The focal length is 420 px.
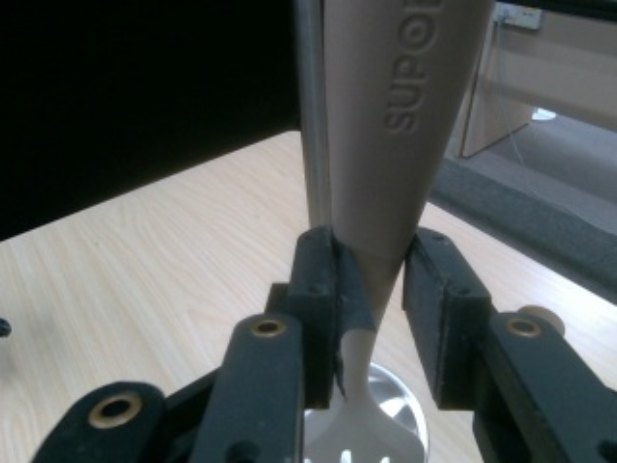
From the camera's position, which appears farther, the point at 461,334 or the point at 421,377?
the point at 421,377

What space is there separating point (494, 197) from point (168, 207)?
5.072ft

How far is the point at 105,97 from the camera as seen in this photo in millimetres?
800

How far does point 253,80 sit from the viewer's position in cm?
99.0

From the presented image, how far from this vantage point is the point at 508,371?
0.060 metres

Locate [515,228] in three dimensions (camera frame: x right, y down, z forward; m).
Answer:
(0.829, -0.012, 1.630)

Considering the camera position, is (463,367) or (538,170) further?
(538,170)

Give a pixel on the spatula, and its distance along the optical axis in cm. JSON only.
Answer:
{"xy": [400, 116], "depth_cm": 6.4}

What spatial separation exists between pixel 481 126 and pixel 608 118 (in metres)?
0.583

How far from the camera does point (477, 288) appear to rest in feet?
0.239

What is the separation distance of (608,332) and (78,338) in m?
0.558

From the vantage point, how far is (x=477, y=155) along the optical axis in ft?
6.758

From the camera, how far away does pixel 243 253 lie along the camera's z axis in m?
0.543

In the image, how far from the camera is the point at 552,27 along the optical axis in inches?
58.62

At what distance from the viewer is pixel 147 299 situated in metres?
0.493

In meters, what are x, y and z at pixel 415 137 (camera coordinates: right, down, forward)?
(0.017, -0.015, 0.067)

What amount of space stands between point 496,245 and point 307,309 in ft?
1.677

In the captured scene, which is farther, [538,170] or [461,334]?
[538,170]
